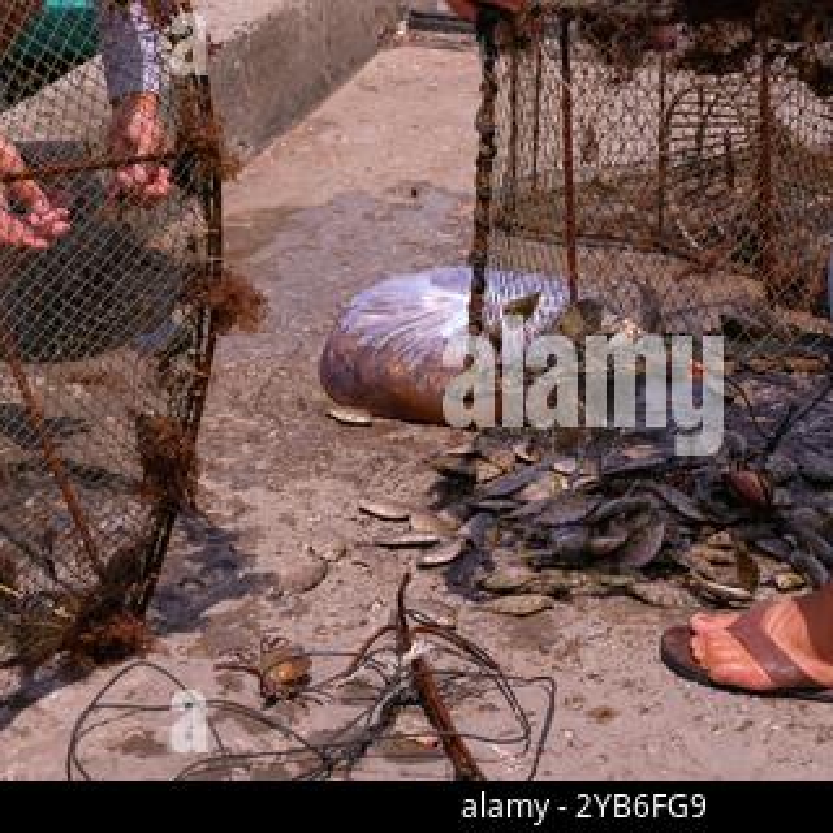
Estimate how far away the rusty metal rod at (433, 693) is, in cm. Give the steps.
Edge pixels: (401, 578), (474, 780)
Actual span ≈ 35.3 cm
Apparent span = √((474 − 401)² + (780 − 578)²) = 215 px
Focal length ≈ 1620 px
Depth = focal length × actual span / apparent span = 1620 × 35.3 / 215 = 266.0 cm
